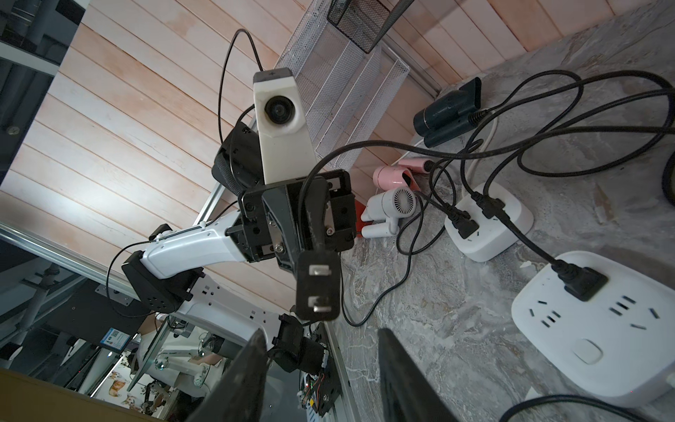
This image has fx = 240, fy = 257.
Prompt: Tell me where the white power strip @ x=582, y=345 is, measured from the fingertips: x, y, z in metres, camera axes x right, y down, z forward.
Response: (0.215, 0.056, 0.102)

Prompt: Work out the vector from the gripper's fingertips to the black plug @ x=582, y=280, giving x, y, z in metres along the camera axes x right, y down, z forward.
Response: (0.230, 0.010, 0.115)

